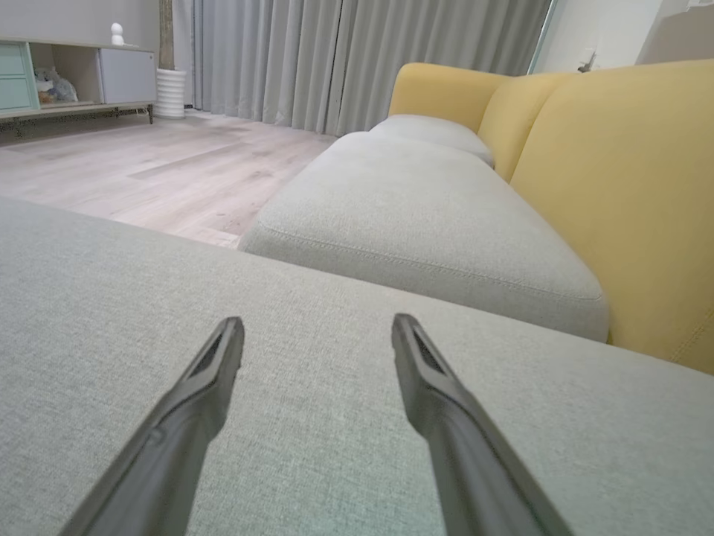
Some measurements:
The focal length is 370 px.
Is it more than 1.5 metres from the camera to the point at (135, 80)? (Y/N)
Y

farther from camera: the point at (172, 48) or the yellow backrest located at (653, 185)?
The point at (172, 48)

